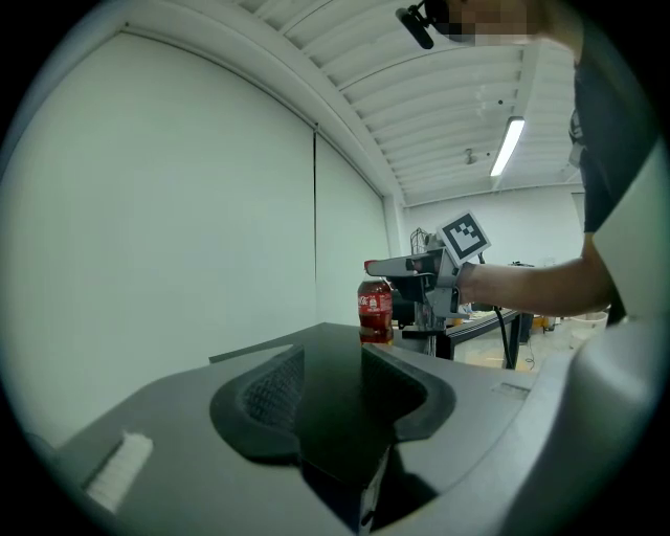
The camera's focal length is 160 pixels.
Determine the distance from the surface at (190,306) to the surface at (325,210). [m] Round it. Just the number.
1.0

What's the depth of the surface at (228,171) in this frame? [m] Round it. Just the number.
0.6

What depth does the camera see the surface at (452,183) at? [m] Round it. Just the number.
2.4

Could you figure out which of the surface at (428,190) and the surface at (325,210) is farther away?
surface at (428,190)

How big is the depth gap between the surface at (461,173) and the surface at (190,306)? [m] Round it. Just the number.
1.7

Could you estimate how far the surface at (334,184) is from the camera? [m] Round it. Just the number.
1.3

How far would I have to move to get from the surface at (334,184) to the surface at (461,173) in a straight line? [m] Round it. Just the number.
2.5

